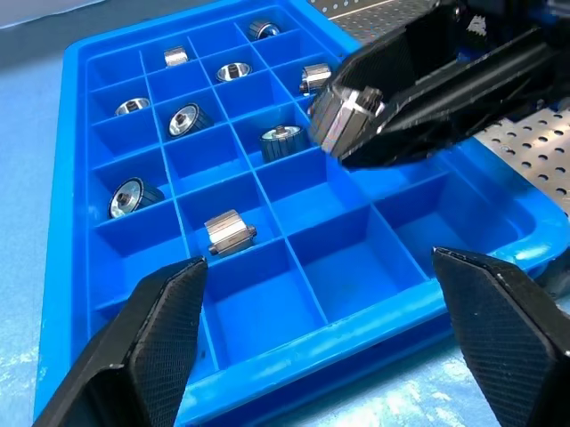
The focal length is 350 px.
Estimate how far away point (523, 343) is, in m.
0.065
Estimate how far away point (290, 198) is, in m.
0.234
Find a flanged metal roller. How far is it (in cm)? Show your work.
Pixel: (135, 195)
Edge pixels: (109, 203), (153, 187)
Size in the image = sqrt((153 - 109)^2 + (203 - 187)^2) = 47 px
Physical size: about 2.9 cm
Distance from the camera = focal length * physical size / size in the image = 350 * 2.9 / 47 = 21.6 cm
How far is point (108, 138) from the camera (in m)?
0.257
